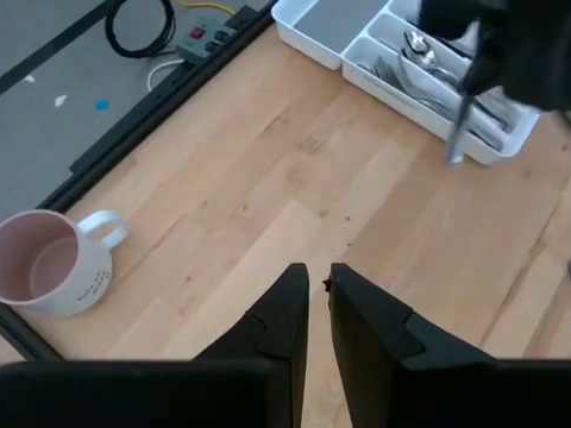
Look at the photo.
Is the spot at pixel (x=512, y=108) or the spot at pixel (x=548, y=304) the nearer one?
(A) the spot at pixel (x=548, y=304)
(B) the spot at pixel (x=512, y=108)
A
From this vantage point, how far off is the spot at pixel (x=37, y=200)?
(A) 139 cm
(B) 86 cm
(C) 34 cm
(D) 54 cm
A
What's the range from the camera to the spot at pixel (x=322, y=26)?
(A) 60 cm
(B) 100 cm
A
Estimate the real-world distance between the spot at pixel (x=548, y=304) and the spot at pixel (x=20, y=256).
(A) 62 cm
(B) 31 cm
A
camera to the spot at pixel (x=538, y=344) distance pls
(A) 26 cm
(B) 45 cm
B
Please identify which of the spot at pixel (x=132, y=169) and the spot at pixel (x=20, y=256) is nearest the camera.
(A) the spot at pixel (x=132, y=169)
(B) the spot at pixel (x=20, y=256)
B
